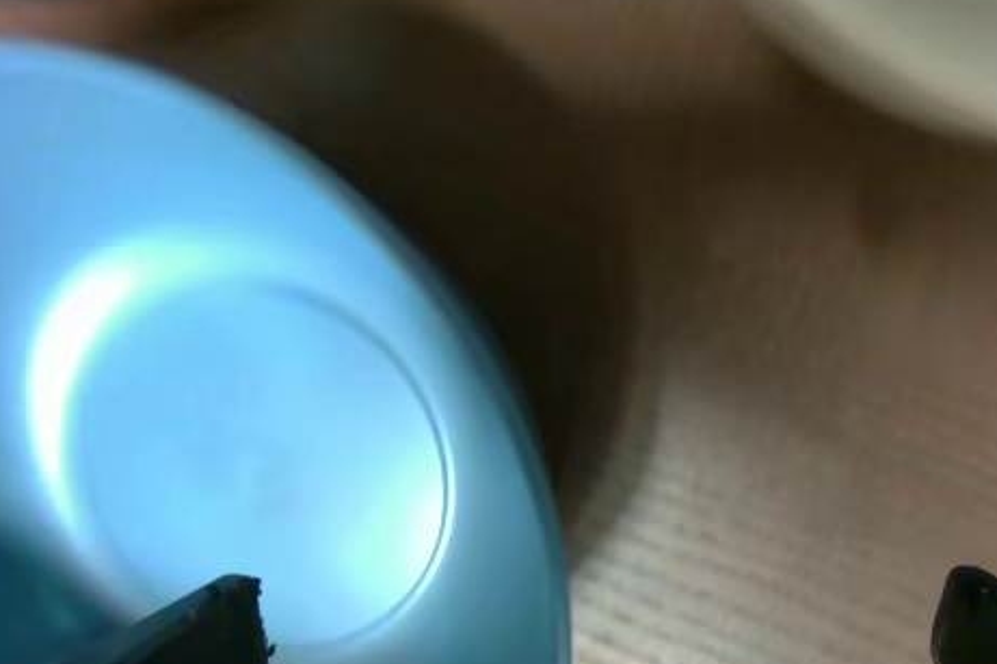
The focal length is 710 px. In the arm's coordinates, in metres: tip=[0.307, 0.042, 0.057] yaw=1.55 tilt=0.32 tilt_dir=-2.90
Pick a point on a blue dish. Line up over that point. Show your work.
Blue dish: pixel (202, 399)
Going straight down, the gripper lands at: (580, 600)
Error right in the image: about -0.098 m
Error up in the image: about 0.012 m
Image right, in the arm's axes = (cos(yaw), sin(yaw)) = (cos(1.55), sin(1.55)) = (0.021, 1.000)
Image up, in the arm's axes = (-sin(yaw), cos(yaw)) = (-1.000, 0.021)
Move = error right * image right + error up * image up = -0.098 * (0.021, 1.000) + 0.012 * (-1.000, 0.021) = (-0.014, -0.098) m
Target = tip + move = (0.307, 0.042) + (-0.014, -0.098) = (0.293, -0.056) m
Distance to move = sqrt((-0.014)^2 + (-0.098)^2) = 0.099 m
Lined up before the move (within 0.02 m)? 0.099 >= 0.02, so no
